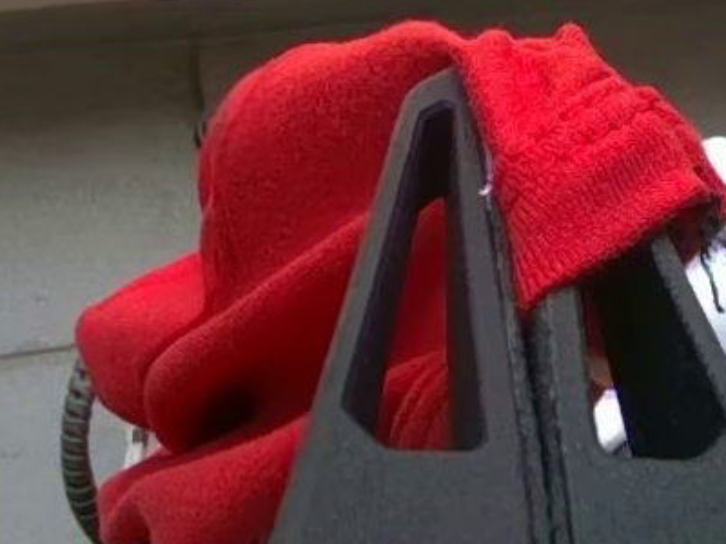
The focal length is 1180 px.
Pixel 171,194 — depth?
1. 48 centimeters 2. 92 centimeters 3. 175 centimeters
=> 2
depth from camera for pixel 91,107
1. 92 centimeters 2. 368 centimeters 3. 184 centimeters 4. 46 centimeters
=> 1
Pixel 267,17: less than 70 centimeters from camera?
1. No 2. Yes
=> 1
